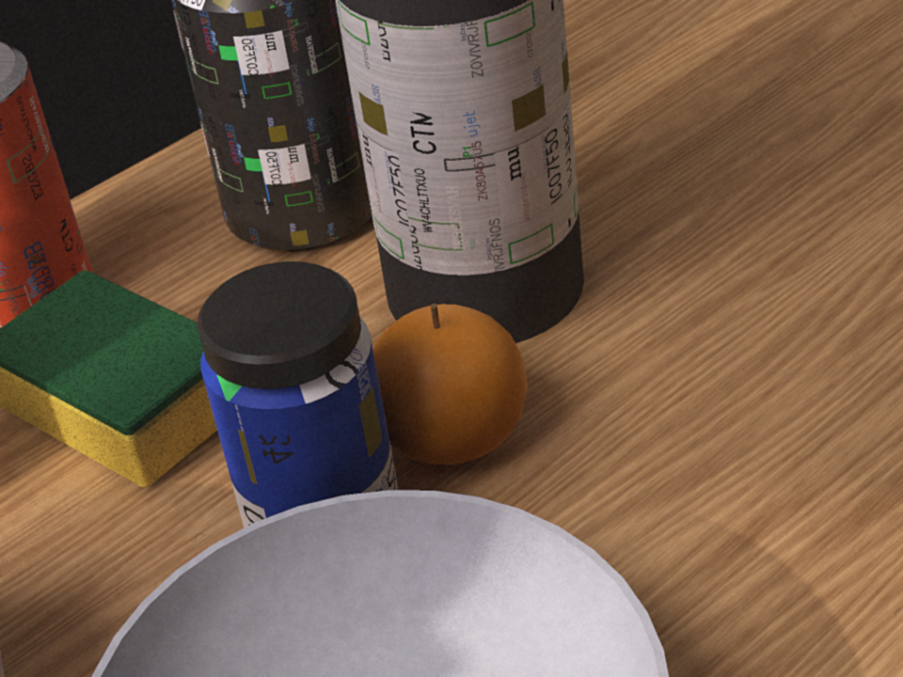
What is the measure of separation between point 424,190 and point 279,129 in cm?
9.8

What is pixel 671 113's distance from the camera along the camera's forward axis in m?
0.828

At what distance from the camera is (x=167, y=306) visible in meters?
0.752

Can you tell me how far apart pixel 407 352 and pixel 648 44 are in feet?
1.081

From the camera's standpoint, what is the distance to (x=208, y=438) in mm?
680

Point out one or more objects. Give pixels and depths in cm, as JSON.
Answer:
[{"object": "sponge", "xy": [108, 376], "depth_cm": 66.2}]

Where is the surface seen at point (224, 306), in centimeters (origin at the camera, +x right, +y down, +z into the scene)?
(-7.9, -1.1, 57.6)

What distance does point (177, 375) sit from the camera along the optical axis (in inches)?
25.88

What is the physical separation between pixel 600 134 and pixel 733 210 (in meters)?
0.092

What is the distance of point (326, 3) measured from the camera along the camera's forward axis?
0.702 m

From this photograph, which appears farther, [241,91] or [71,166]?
[71,166]

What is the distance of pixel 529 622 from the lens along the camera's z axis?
561 mm

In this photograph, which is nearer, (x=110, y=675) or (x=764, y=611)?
(x=110, y=675)

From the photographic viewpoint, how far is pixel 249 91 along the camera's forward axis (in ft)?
2.334

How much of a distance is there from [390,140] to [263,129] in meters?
0.095

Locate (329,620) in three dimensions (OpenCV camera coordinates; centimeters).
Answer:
(-4.2, 9.8, 57.7)

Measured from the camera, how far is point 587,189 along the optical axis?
0.786 meters

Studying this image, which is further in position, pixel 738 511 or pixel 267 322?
pixel 738 511
